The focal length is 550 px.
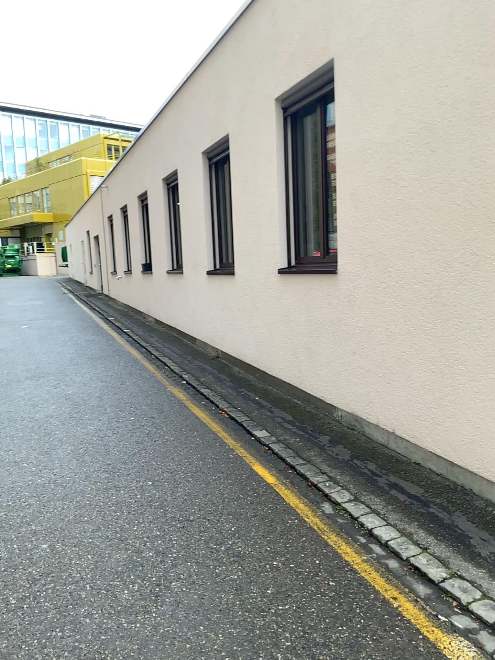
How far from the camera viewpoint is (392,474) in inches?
146

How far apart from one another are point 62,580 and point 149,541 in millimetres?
504

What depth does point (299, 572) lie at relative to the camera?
8.87 feet

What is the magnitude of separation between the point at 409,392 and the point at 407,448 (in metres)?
0.43

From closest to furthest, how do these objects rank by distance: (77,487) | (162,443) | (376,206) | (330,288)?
(77,487), (376,206), (162,443), (330,288)

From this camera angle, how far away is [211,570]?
272 centimetres

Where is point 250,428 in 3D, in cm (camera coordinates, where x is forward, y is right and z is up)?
(491, 3, -94)

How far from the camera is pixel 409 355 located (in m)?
3.88

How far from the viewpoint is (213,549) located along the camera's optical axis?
291cm

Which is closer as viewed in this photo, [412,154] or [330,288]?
[412,154]

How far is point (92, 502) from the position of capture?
3.42 metres

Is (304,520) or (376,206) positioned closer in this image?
(304,520)

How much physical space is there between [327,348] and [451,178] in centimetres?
204

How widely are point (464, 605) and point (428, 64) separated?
3.06m

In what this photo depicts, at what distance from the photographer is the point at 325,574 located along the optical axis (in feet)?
8.81

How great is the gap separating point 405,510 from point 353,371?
1503 mm

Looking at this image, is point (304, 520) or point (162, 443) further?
point (162, 443)

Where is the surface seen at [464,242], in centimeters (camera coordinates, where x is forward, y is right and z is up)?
(328, 130, 48)

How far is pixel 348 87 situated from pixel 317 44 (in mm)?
885

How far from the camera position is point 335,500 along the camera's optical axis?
3.48 metres

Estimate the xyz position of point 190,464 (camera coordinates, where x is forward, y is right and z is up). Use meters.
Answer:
(4.08, -0.41, -1.05)

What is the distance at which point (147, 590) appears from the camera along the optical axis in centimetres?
256

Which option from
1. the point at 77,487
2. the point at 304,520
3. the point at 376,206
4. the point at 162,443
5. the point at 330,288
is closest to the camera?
the point at 304,520
